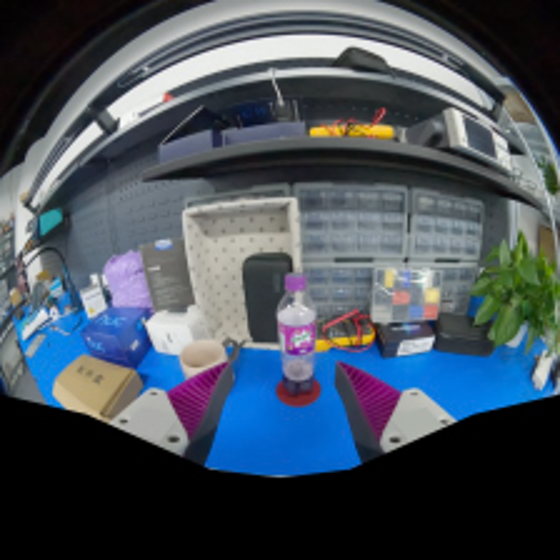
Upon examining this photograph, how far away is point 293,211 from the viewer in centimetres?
39.7

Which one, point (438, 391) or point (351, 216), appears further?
point (351, 216)

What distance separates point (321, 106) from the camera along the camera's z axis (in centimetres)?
49.3

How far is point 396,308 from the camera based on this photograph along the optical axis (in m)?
0.47

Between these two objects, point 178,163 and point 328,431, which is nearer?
point 328,431

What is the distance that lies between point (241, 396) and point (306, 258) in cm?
34.2

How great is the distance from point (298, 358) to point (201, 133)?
479 millimetres

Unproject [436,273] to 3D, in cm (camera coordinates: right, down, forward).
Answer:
(38.6, -1.4, 44.3)

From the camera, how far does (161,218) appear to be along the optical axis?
28.22 inches

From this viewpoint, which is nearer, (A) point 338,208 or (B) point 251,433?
(B) point 251,433

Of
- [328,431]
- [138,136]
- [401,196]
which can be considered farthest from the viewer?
[138,136]

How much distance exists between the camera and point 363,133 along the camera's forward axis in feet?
1.06

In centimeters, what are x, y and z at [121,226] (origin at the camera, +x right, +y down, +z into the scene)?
(-70.3, -23.3, 75.1)

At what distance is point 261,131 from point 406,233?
41.1cm

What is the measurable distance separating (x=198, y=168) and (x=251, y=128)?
0.481 ft

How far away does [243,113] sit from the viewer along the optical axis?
0.43 m

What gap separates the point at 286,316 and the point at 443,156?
1.325 feet

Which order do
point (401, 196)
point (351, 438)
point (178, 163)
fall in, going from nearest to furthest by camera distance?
point (351, 438), point (178, 163), point (401, 196)

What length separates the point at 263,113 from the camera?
0.43 meters

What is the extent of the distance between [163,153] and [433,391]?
786mm

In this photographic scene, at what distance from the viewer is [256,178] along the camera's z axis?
62.6 cm

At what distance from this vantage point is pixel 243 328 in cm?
59.1

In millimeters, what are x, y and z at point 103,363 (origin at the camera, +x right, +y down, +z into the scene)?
(-429, 205, 361)
